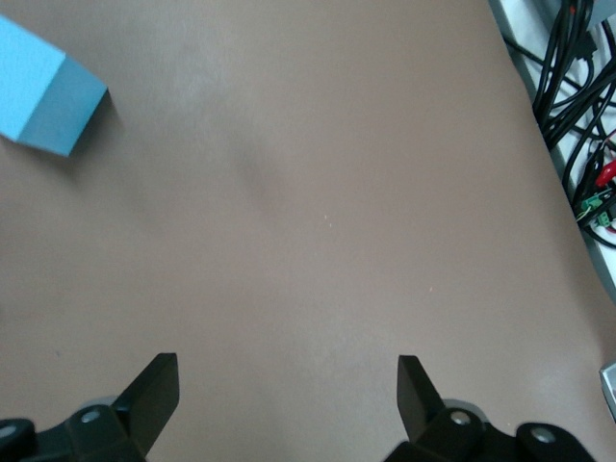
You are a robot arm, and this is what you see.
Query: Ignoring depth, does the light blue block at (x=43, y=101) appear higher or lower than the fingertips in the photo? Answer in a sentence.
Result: The light blue block at (x=43, y=101) is higher in the photo.
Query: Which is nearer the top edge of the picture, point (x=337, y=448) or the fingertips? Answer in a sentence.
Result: The fingertips are closer to the top edge than point (x=337, y=448).
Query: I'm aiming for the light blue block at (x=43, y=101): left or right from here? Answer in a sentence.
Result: To grasp the light blue block at (x=43, y=101), the jaws have to slide left.
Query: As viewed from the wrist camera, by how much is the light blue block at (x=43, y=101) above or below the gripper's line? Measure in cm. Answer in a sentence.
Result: To line the gripper up with the light blue block at (x=43, y=101) in its own frame, it must move 13.7 cm up.
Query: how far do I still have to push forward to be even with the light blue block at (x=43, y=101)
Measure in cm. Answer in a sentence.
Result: The light blue block at (x=43, y=101) lies ahead of the gripper tips, along the gripper axis, by 7.1 cm.
